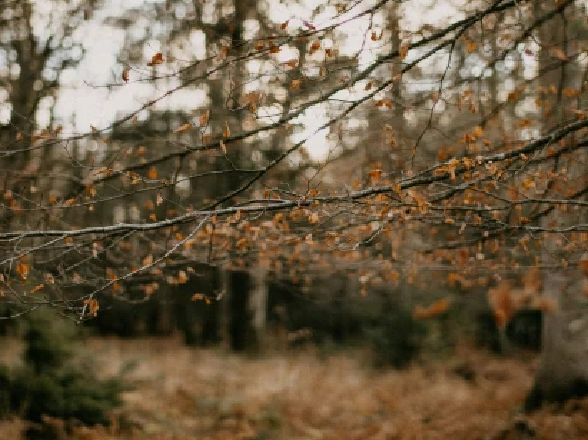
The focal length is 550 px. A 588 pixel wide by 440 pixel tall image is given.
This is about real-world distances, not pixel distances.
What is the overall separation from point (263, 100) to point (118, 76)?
1.13 metres

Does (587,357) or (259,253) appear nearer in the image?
(259,253)

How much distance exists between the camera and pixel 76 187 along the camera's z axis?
5148 mm

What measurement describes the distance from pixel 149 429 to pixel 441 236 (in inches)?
168

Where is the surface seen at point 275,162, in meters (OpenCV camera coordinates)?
(-0.12, -0.35, 3.23)

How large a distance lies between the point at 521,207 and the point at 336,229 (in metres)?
1.83

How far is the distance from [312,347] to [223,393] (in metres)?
5.44

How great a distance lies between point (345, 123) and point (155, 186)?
5.62 feet

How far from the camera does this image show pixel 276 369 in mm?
11190

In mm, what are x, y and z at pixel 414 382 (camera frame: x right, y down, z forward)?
(2149, 2917, 10435)

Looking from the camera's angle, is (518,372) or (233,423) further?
(518,372)

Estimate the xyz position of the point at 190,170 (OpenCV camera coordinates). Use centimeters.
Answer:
(-194, -94, 1004)

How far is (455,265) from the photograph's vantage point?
14.9 ft

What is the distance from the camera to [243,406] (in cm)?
801

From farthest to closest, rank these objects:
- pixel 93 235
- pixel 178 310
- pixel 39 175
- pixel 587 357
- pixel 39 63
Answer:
pixel 178 310 → pixel 39 63 → pixel 587 357 → pixel 39 175 → pixel 93 235

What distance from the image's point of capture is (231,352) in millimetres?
13360

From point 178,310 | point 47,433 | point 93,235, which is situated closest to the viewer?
point 93,235

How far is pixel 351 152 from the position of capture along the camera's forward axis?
6.86m

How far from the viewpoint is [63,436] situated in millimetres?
6389

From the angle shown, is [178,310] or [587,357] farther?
[178,310]

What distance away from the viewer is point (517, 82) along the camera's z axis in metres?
7.03

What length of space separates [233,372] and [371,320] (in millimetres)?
4226

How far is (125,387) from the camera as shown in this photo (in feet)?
23.8
